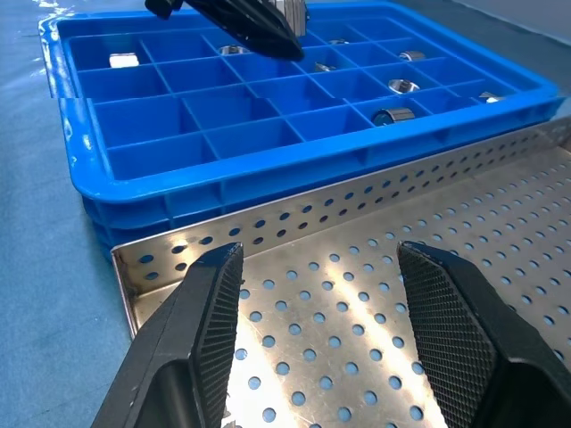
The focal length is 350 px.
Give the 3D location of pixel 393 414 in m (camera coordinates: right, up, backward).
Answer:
(0.052, -0.093, -0.162)

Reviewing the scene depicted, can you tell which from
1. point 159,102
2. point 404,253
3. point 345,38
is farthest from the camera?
point 345,38

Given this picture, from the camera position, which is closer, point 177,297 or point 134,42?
point 177,297

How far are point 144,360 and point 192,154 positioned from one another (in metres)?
0.187

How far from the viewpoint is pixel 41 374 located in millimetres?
159

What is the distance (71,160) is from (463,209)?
0.838ft

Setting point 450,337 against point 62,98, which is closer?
point 450,337

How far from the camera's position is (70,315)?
179 millimetres

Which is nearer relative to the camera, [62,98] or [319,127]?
[62,98]

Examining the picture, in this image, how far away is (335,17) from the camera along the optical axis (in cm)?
41.8

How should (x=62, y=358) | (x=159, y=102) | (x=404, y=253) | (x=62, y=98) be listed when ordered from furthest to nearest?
(x=159, y=102) > (x=62, y=98) > (x=62, y=358) > (x=404, y=253)

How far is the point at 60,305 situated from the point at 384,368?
0.169m

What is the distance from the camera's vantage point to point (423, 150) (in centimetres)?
25.5

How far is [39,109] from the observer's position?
0.297m

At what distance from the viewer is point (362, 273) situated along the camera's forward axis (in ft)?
0.701

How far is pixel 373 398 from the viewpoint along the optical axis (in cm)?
16.6

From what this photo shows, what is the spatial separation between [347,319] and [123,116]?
0.664 feet

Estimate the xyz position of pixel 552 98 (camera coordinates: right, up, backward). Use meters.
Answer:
(0.230, 0.097, -0.297)

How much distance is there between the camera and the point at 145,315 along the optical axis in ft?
0.582

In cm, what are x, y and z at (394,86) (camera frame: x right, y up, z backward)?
(11.0, 12.4, -34.3)

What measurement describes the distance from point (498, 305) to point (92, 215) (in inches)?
6.68

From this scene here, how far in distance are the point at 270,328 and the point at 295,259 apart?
0.152 ft

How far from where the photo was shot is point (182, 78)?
1.004ft
